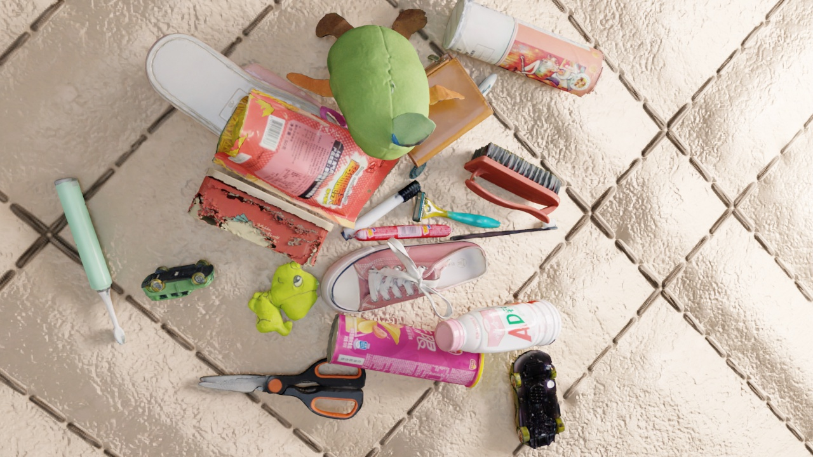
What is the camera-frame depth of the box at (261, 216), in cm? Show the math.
Opposite edges: (198, 190), (322, 245)
Physical span across the line of sight ≈ 17.3 cm
Span in the image = sqrt((322 - 198)^2 + (245 - 190)^2) = 136 px
Focal length ≈ 580 px
Distance = focal length * physical span / span in the image = 580 * 17.3 / 136 = 73.8 cm
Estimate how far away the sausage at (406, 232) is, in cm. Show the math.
Opposite edges: (350, 234), (452, 229)
Physical span across the line of sight ≈ 14.2 cm
Span in the image = sqrt((452 - 350)^2 + (234 - 229)^2) = 102 px
Distance = focal length * physical span / span in the image = 580 * 14.2 / 102 = 80.7 cm
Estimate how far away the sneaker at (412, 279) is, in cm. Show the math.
Opposite edges: (319, 286), (485, 254)
Physical span across the line of sight ≈ 23.0 cm
Span in the image = sqrt((485 - 319)^2 + (286 - 254)^2) = 169 px
Distance = focal length * physical span / span in the image = 580 * 23.0 / 169 = 78.9 cm
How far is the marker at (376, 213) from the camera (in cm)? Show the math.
Opposite edges: (342, 236), (419, 184)
Physical span across the line of sight ≈ 13.0 cm
Span in the image = sqrt((419 - 342)^2 + (236 - 184)^2) = 93 px
Distance = focal length * physical span / span in the image = 580 * 13.0 / 93 = 81.1 cm
